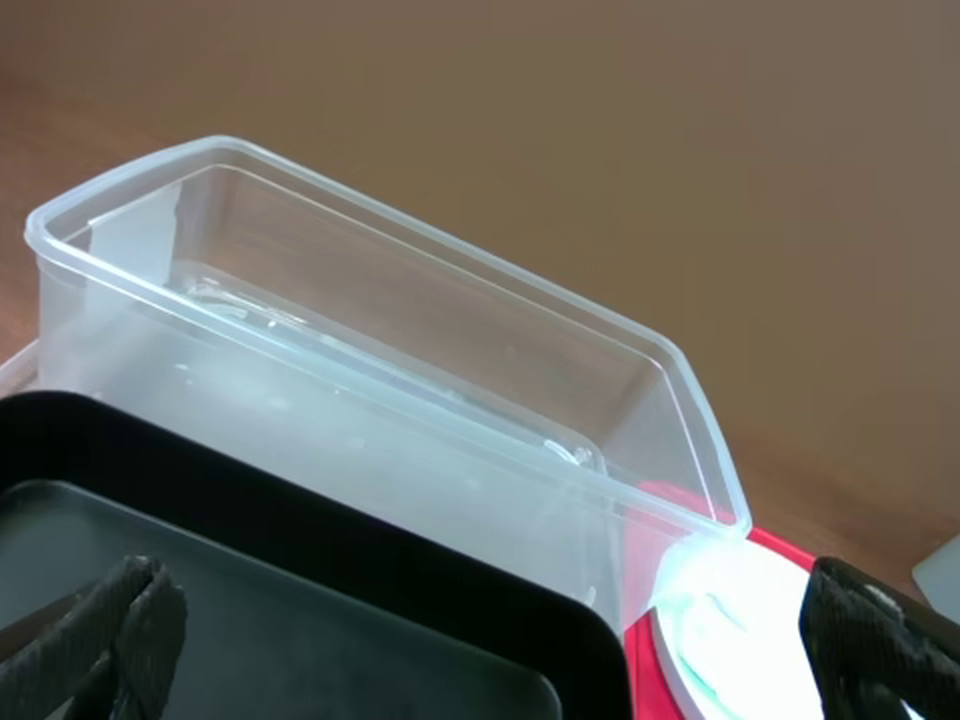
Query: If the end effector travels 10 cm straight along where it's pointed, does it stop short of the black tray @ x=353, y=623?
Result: yes
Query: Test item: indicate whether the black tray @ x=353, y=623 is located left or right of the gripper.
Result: left
